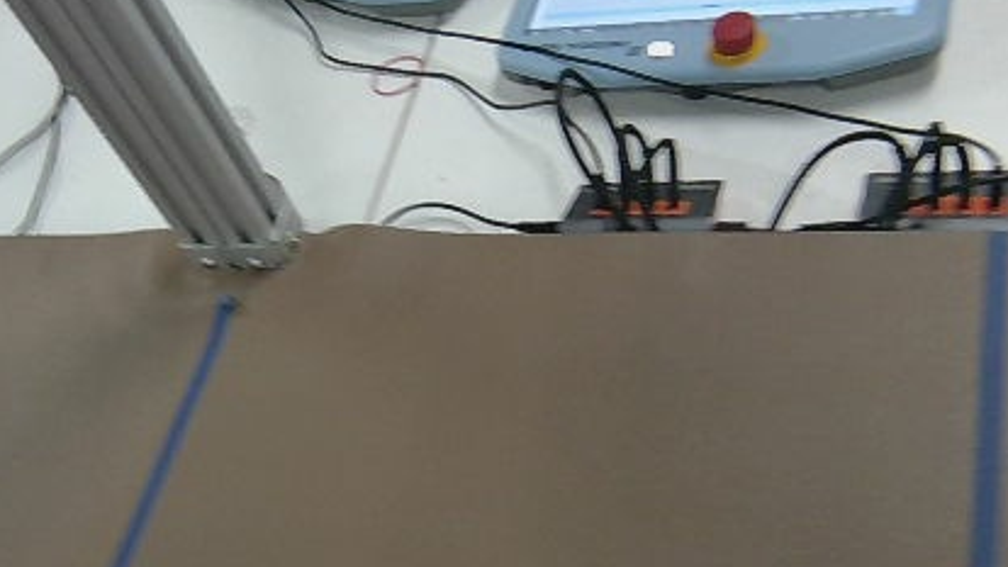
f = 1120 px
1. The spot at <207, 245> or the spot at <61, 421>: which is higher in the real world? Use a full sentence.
Of the spot at <207, 245> and the spot at <61, 421>, the spot at <207, 245> is higher.
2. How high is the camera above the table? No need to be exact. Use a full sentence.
The camera is 475 mm above the table.
